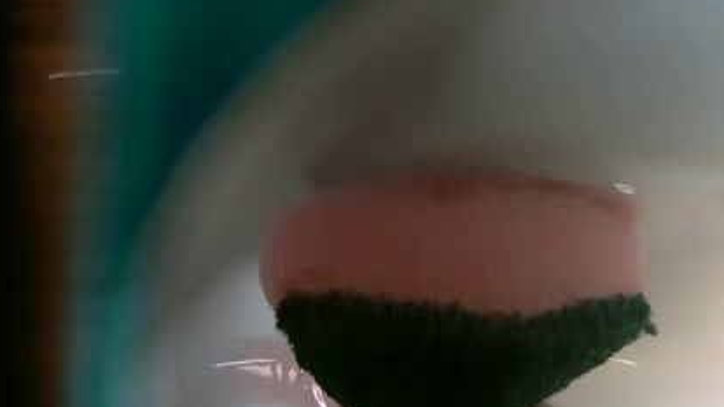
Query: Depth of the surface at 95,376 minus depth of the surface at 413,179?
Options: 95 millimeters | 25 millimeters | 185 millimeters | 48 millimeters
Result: 25 millimeters
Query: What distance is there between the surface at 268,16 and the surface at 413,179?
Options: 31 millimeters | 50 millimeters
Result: 31 millimeters
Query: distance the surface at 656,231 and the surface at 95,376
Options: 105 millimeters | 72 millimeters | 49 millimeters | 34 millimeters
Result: 105 millimeters
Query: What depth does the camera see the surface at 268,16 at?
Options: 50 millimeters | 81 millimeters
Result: 81 millimeters
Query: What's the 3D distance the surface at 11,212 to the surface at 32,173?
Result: 9 millimeters.
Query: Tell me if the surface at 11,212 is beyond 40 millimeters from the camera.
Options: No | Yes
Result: Yes
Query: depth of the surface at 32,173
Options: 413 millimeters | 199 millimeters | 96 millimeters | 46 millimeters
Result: 96 millimeters
